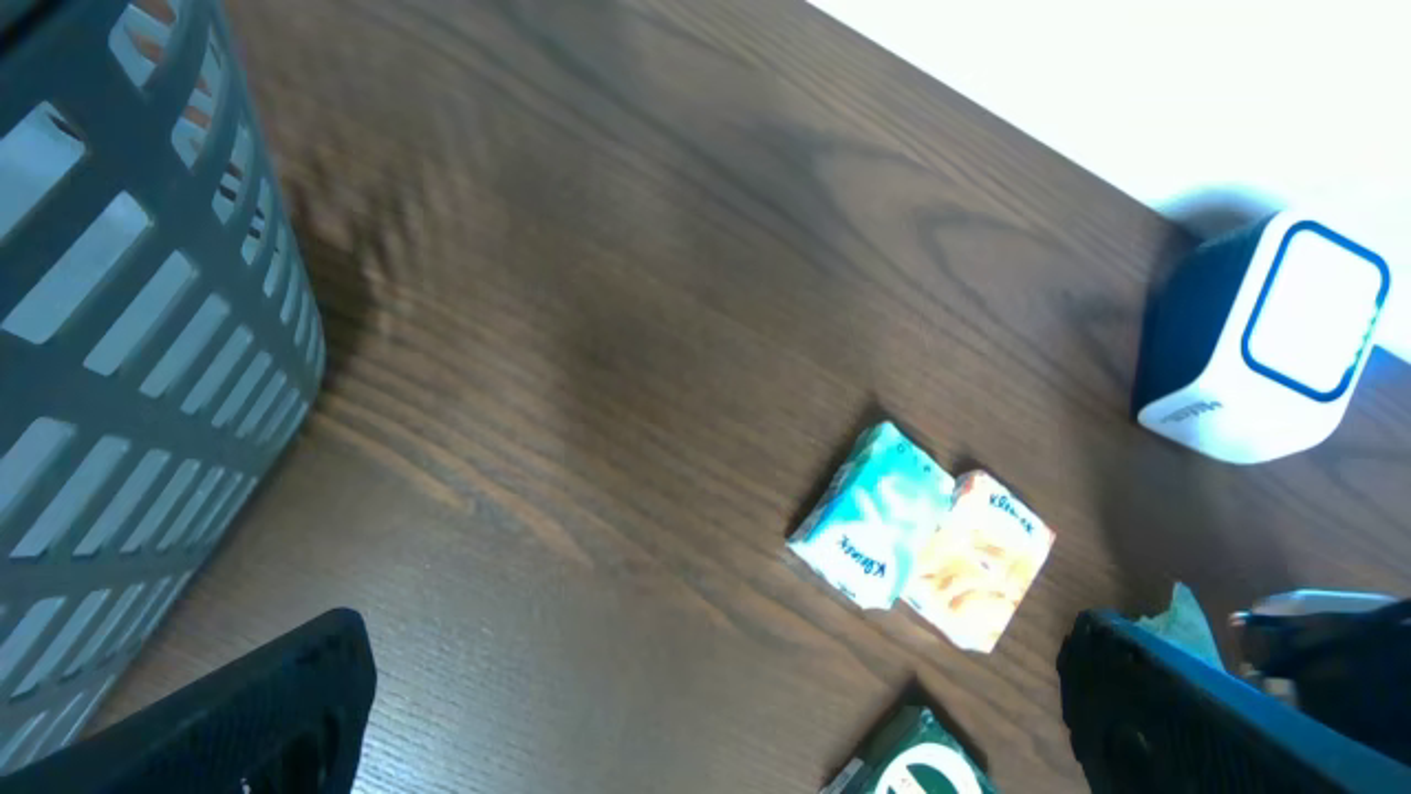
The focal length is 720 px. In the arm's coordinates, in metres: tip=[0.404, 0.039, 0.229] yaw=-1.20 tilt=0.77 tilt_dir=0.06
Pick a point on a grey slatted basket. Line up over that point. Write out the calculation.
Grey slatted basket: at (159, 312)
Going straight down, the gripper lands at: (552, 610)
Error right in the image: about -0.103 m
Error up in the image: about 0.066 m
Image right, in the arm's axes = (cos(yaw), sin(yaw)) = (cos(-1.20), sin(-1.20)) = (0.362, -0.932)
Image up, in the arm's axes = (-sin(yaw), cos(yaw)) = (0.932, 0.362)
Move = error right * image right + error up * image up = -0.103 * (0.362, -0.932) + 0.066 * (0.932, 0.362) = (0.024, 0.120) m
Target = tip + move = (0.404, 0.039) + (0.024, 0.120) = (0.428, 0.159) m
Length of the move = sqrt(0.024^2 + 0.120^2) = 0.122 m
Lined up already (within 0.02 m)? 0.122 >= 0.02, so no
